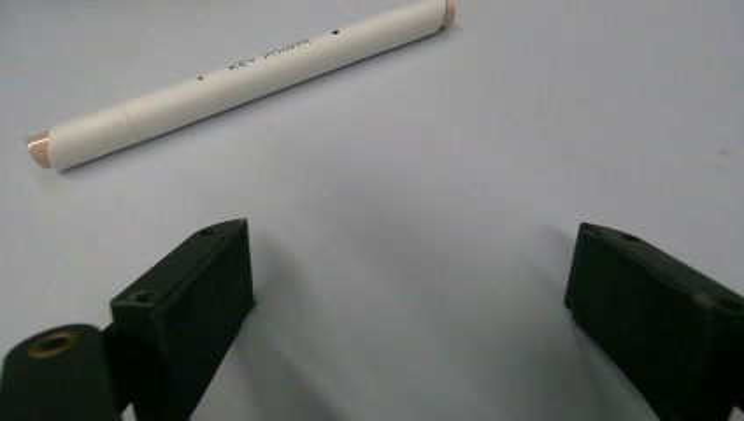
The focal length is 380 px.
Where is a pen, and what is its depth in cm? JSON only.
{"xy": [237, 74], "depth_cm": 12.4}
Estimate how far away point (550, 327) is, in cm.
9.9
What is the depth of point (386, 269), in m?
0.10
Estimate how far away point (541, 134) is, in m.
0.13
